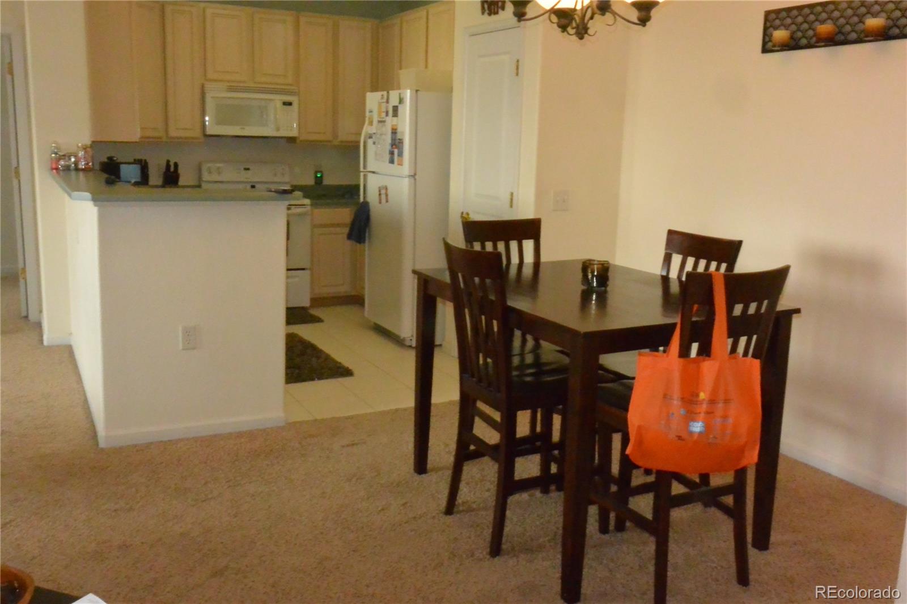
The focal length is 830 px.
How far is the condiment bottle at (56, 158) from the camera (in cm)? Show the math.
Edges: (55, 142), (55, 171)
Physical span ≈ 18.5 cm
Span in the image = 171 - 142 = 29 px
Depth = focal length · physical span / span in the image = 830 · 18.5 / 29 = 529.5 cm
